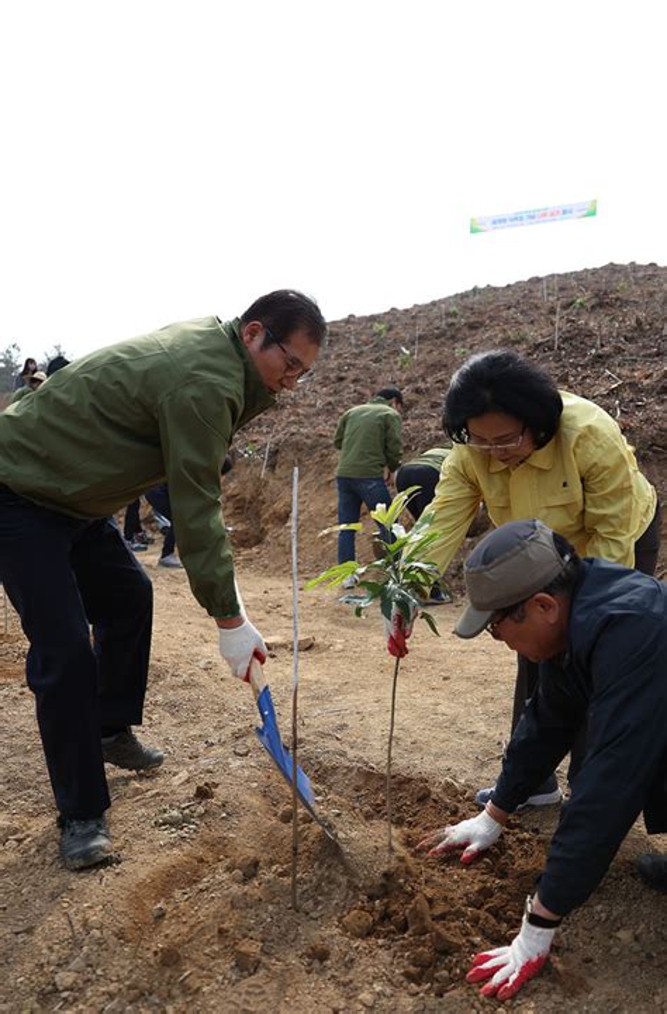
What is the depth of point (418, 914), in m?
2.223
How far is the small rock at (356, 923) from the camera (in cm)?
225.0
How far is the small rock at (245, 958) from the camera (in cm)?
212.9
